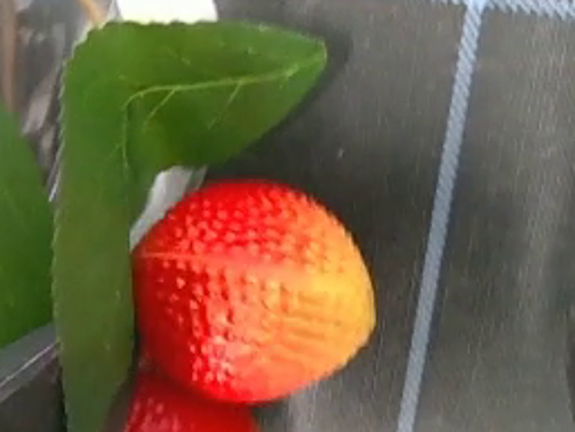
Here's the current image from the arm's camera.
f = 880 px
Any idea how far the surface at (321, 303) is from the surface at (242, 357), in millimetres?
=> 14 mm
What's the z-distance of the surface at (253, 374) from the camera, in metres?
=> Estimated at 0.136 m.
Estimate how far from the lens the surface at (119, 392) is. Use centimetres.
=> The camera is 12.9 cm from the surface at (119, 392).
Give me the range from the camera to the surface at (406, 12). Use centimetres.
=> 15.2 cm or so.
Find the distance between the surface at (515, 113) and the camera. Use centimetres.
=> I'd estimate 14.8 cm.
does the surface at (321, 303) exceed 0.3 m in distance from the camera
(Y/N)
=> N.
